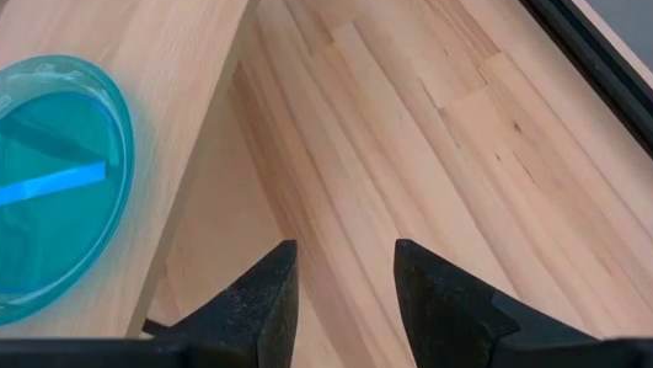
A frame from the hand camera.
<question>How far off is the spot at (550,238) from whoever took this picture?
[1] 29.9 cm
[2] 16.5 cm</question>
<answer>[1]</answer>
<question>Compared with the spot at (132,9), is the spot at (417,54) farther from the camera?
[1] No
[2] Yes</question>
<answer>[2]</answer>
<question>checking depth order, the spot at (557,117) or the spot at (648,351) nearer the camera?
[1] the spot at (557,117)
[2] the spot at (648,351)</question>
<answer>[2]</answer>
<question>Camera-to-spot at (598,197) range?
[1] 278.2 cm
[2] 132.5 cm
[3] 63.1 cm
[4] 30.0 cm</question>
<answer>[4]</answer>
